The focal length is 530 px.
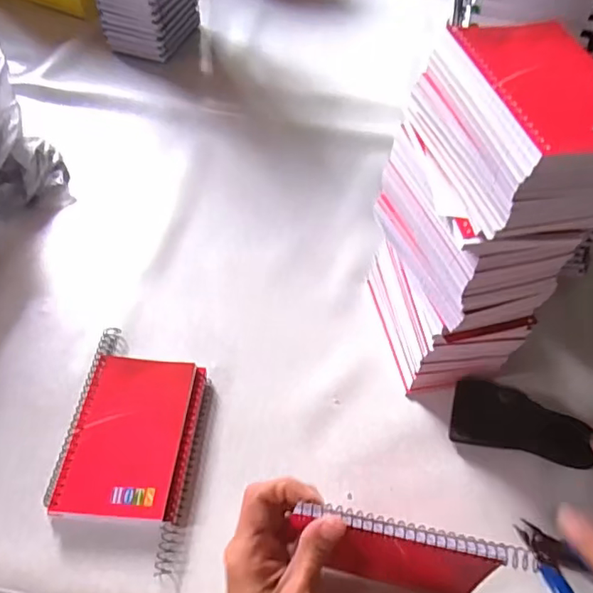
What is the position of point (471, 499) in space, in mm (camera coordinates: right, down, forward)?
(137, 159, 409)

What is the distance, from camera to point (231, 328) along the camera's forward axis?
50.4 centimetres

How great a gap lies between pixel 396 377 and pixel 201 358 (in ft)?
0.577

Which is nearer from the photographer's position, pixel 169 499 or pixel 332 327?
pixel 169 499

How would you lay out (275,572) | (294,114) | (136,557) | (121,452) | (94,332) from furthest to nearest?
(294,114)
(94,332)
(121,452)
(136,557)
(275,572)

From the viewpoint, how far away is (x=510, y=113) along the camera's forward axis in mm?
287

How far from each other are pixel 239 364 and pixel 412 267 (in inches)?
6.98

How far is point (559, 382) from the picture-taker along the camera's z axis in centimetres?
48.4

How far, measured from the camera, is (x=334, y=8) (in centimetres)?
90.5

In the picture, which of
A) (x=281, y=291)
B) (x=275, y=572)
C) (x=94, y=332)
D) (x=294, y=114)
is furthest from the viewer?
(x=294, y=114)

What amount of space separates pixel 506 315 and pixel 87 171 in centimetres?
48.4

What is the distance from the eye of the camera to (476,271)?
0.342 metres

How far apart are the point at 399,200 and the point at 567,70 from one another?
141mm

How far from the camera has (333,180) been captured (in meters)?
0.633

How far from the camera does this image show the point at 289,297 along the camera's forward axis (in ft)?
1.743

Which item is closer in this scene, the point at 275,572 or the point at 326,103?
the point at 275,572

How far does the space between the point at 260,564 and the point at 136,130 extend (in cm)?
54.9

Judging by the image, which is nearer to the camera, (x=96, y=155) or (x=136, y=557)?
(x=136, y=557)

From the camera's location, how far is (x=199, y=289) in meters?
0.531

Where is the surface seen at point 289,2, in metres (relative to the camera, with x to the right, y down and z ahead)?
(-0.011, -0.488, 0.907)

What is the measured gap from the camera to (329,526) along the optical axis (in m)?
0.305

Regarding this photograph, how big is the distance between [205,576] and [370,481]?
142 mm

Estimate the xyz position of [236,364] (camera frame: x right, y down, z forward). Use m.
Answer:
(-0.054, 0.061, 0.480)
